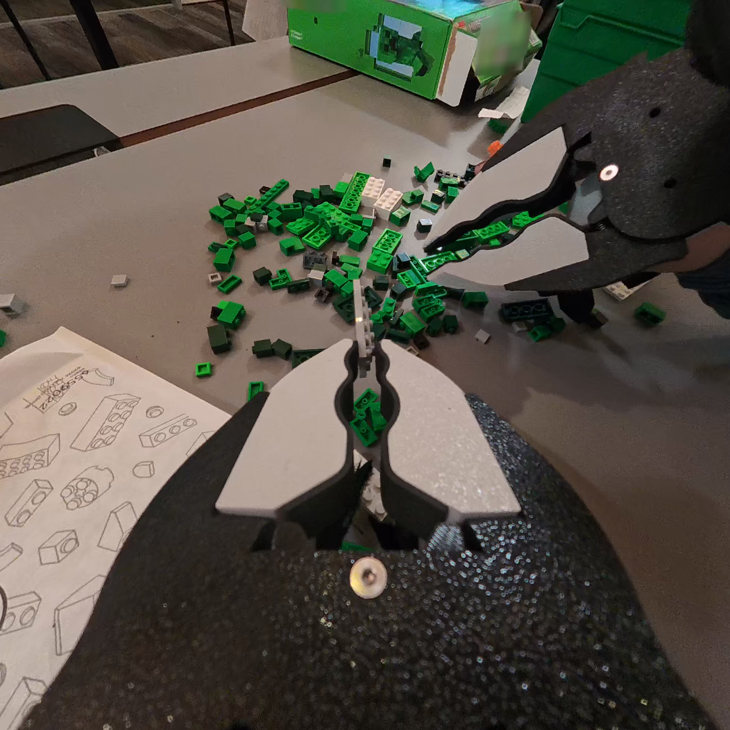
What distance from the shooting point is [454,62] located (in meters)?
0.374

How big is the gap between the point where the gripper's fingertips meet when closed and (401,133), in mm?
349

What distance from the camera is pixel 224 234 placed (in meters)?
0.246

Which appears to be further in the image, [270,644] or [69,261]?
[69,261]

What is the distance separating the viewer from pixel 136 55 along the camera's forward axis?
213.8cm

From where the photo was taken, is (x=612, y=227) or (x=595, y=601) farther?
(x=612, y=227)

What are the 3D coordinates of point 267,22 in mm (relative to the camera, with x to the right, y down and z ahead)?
(-624, -2183, 1953)

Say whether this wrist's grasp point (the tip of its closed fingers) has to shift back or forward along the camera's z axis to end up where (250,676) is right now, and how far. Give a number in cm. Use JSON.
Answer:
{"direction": "back", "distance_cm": 10.4}

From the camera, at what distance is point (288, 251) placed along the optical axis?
0.777ft

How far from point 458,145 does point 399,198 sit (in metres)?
0.161

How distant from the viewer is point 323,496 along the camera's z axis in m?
0.068

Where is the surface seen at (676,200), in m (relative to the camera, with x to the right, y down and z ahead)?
(0.127, -0.067, 0.125)

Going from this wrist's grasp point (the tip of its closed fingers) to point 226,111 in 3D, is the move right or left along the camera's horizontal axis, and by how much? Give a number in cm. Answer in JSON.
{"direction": "left", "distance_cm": 16.1}

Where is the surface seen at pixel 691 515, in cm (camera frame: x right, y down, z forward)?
(17.6, 8.1, 16.5)

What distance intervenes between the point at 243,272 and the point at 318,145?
8.01 inches

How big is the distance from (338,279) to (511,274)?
113 millimetres

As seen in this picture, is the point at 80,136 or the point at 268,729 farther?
the point at 80,136

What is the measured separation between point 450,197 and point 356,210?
0.095m

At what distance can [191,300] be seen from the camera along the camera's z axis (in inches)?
8.20

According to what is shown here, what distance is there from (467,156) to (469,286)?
0.253 m

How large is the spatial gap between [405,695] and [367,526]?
11.5 cm

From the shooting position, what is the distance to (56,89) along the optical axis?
0.338 meters

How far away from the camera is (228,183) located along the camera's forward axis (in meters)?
0.281

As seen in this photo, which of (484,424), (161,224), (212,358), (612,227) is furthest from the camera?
(161,224)

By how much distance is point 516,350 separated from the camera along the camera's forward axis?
213 mm

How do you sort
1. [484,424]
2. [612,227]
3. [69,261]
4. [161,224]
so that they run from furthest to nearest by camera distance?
1. [161,224]
2. [69,261]
3. [612,227]
4. [484,424]

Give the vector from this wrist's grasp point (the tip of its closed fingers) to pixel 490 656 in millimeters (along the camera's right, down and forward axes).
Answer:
(16, 49, -102)
